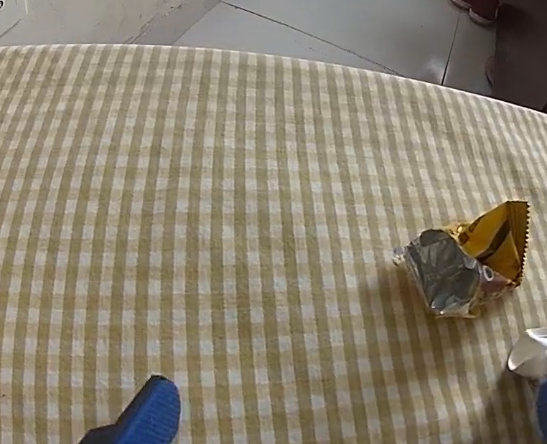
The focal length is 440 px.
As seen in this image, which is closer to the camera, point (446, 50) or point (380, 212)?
point (380, 212)

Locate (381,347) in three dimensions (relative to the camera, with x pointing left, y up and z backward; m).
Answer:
(-0.043, -0.051, -0.171)

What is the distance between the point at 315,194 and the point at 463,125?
4.54 inches

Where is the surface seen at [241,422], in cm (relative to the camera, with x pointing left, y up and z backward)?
(1.4, -7.2, -14.9)

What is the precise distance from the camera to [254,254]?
0.183 meters

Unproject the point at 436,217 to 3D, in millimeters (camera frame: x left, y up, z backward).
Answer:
(-80, 3, -209)

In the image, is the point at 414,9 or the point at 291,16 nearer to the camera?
the point at 291,16

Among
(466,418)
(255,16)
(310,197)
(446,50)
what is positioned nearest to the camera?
(466,418)

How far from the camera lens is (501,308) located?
0.619 ft

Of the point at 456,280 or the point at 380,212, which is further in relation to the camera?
the point at 380,212

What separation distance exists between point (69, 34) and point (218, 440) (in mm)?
639

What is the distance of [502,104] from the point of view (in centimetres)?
27.0

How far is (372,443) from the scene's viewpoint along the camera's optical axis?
149 mm

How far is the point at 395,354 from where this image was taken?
170mm

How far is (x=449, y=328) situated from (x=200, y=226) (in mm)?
117

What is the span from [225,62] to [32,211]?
0.130 m

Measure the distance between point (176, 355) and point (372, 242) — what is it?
0.324 feet

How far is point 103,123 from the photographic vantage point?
0.205 meters

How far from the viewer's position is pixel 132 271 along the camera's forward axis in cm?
17.1

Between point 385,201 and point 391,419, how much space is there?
0.103 metres

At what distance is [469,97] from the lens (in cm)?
26.4

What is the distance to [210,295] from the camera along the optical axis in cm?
17.2

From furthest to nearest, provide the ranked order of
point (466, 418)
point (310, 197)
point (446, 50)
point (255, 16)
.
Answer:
point (446, 50) > point (255, 16) > point (310, 197) > point (466, 418)
